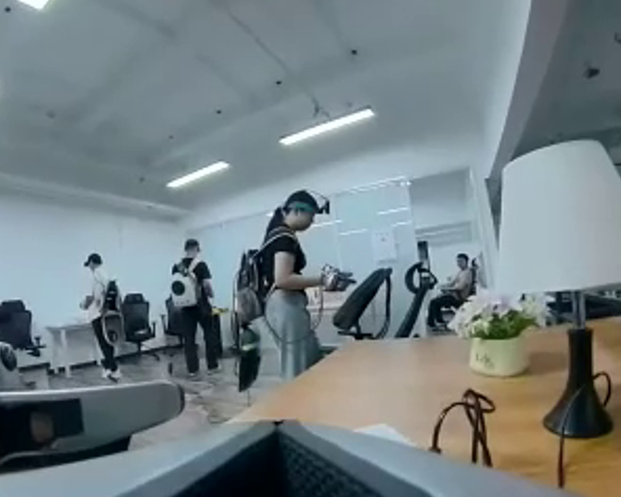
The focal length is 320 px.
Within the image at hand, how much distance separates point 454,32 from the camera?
10.427 ft

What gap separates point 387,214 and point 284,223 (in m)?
3.117

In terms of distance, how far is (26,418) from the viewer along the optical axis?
104 millimetres

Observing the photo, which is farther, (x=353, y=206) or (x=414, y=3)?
(x=353, y=206)

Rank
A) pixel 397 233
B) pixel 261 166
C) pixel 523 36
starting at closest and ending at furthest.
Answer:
1. pixel 523 36
2. pixel 397 233
3. pixel 261 166

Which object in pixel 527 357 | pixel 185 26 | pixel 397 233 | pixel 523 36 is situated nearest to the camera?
pixel 527 357

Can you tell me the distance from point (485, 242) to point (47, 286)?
20.330 ft

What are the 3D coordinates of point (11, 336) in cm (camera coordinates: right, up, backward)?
(-353.6, -102.4, -272.9)

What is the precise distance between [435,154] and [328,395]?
443.0 cm

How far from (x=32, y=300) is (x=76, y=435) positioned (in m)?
5.028

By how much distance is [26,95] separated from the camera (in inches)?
112.30

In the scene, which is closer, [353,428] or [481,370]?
[353,428]

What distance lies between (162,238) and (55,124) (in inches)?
104.21

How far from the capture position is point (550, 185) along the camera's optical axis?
32.1 centimetres

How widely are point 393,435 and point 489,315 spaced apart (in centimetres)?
34.5

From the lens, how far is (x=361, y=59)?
3.667m

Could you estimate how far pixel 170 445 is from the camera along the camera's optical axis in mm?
82

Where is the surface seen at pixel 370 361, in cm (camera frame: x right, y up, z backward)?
(17.4, -32.1, -86.7)

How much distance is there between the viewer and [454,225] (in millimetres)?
4523

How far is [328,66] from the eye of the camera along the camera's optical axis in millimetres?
3747

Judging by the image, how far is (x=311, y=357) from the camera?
171.6cm

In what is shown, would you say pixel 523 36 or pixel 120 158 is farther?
pixel 120 158

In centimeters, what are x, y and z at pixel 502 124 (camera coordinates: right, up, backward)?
(179.8, 115.6, -266.6)
